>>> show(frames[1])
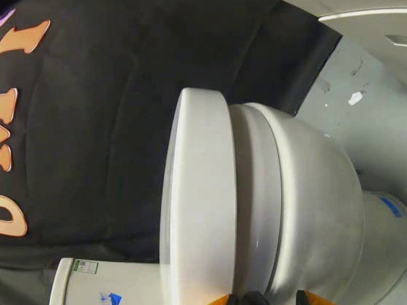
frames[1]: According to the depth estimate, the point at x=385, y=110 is 420 millimeters from the camera.
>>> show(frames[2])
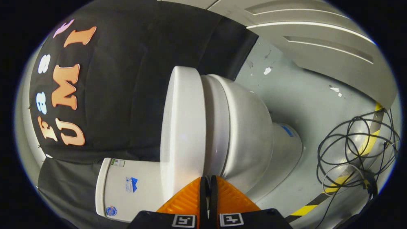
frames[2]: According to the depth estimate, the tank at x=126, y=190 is 382 millimeters from the camera.
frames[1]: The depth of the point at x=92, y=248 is 1185 millimeters.
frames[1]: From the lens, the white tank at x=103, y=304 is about 409 millimeters away.
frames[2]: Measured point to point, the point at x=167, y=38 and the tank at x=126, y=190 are 968 millimeters apart.
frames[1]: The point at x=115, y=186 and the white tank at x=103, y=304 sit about 683 millimeters from each other.
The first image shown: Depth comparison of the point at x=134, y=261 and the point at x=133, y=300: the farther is the point at x=134, y=261.
